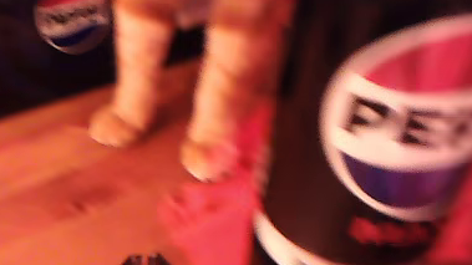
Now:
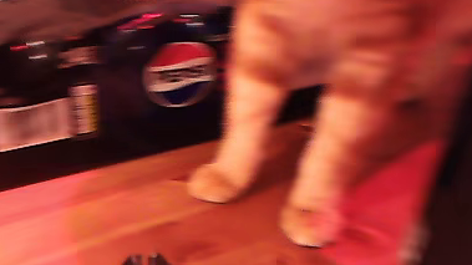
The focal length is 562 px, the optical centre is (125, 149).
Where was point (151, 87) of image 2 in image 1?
[43, 31]
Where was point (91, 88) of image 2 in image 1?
out of view
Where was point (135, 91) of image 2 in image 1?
[25, 36]
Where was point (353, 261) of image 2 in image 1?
[249, 190]
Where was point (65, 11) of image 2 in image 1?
out of view
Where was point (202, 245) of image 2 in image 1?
[102, 189]
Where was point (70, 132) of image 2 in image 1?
out of view
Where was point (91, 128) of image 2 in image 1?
out of view
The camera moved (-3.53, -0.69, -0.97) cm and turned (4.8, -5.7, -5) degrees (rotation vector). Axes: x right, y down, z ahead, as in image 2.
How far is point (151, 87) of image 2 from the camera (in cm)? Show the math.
In image 1: (43, 31)
Lens distortion: small
With the camera's turn undone = (43, 31) rotated by (-4.8, 5.7, 5) degrees = (108, 76)
Parallax in x = 108 - 151 = -43 px
Pixels from centre = 108 - 125 = -17 px
Depth = (focal length * move right - pixels from centre * move ahead) / parallax = (562 * (-3.53) - (-17) * (-0.97)) / (-43) = (-1983.86 - 16.49) / (-43) = -2000.35 / (-43) = 46.5 cm
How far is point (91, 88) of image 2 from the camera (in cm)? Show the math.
In image 1: out of view, so can't triangulate
Depth by eye ≈ 43.8 cm
